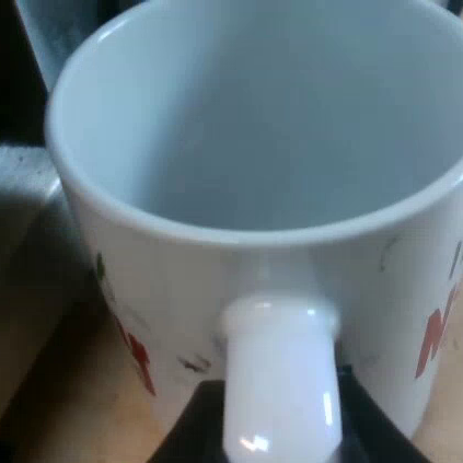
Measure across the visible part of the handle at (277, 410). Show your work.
True size ≈ 1.6 cm
Edges: (223, 414), (340, 407)
Apparent size = sqrt((340 - 223)^2 + (414 - 407)^2) = 117 px
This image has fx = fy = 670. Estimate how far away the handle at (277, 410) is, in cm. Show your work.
Distance = focal length * true size / apparent size = 670 * 1.6 / 117 = 9.2 cm
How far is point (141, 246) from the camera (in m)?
0.104
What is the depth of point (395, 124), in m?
0.153
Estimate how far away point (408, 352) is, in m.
0.137
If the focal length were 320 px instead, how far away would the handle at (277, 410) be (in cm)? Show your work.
Distance = focal length * true size / apparent size = 320 * 1.6 / 117 = 4.4 cm
